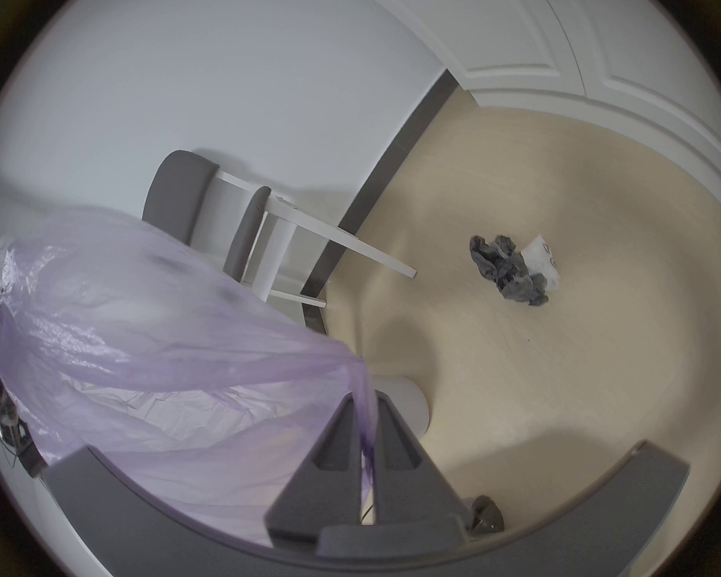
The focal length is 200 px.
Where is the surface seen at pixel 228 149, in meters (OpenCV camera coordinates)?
(-0.440, -0.458, 0.512)

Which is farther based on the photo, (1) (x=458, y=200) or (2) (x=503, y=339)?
(1) (x=458, y=200)

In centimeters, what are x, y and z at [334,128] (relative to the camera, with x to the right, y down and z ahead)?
(-9.4, -55.8, 59.0)

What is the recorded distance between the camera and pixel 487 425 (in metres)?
0.305

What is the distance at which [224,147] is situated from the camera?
0.502 m

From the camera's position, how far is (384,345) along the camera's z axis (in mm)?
581

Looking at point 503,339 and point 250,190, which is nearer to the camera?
point 503,339

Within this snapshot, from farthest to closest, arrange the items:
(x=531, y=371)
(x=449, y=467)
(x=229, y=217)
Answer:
1. (x=229, y=217)
2. (x=449, y=467)
3. (x=531, y=371)

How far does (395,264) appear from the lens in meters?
0.512

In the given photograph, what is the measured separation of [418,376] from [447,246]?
342mm

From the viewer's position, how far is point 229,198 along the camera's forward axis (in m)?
0.610

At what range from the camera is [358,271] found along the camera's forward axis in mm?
788

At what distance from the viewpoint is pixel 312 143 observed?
601 mm

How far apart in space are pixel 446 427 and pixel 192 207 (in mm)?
932

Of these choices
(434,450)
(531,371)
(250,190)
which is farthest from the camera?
(250,190)

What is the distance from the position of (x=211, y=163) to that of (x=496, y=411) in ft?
3.195

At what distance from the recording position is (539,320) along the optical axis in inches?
11.42

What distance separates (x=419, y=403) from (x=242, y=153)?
2.923ft

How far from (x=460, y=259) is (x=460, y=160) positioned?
1.078 feet

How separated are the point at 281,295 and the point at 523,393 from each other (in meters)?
0.827

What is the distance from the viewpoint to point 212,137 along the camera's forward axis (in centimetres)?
46.5

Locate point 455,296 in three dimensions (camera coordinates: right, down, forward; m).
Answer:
(0.224, 0.019, 0.445)

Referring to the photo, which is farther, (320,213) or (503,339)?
(320,213)
